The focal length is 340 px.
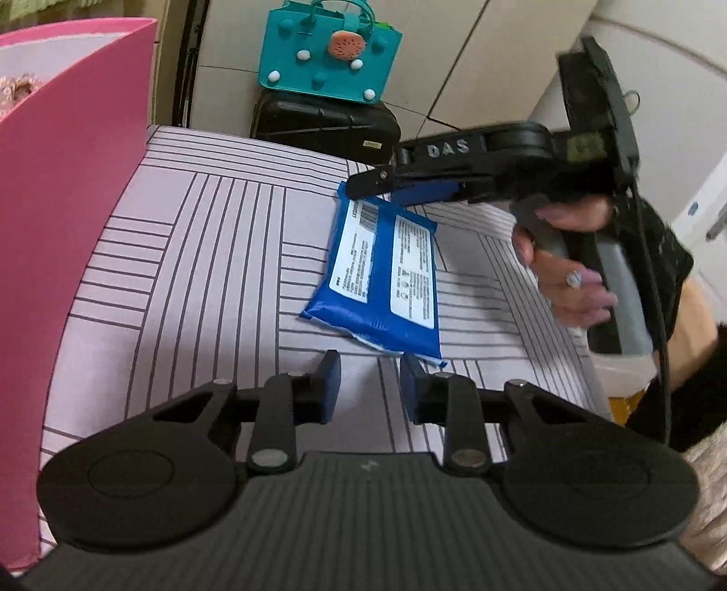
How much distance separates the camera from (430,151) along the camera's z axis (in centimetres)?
17.3

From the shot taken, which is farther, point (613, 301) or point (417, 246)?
point (417, 246)

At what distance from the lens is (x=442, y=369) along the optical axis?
202mm

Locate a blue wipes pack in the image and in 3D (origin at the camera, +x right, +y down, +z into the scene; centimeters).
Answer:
(382, 273), at (0.9, -0.4, 21.5)

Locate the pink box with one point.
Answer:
(68, 205)

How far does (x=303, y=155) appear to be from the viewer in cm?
29.6

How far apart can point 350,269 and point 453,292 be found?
9.1cm

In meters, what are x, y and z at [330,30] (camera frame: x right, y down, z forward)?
(-0.079, -0.535, 0.580)

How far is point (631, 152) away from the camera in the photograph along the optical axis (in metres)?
0.13

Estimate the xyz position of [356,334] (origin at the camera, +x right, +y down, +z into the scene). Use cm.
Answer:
(-0.6, 3.0, 18.8)

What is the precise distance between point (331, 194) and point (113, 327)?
0.635 ft

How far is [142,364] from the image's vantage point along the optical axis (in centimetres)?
13.5

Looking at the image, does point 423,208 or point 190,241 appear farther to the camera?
point 423,208

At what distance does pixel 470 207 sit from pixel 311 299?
23.8 cm

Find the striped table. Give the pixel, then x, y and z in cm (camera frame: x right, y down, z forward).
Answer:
(205, 282), at (-9.2, 0.1, 17.8)

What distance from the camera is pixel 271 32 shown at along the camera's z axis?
56.0cm

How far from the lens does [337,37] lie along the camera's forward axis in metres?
0.58

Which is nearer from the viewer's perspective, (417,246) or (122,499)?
(122,499)

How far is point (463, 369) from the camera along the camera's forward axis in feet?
0.68

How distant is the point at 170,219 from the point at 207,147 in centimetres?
9.6
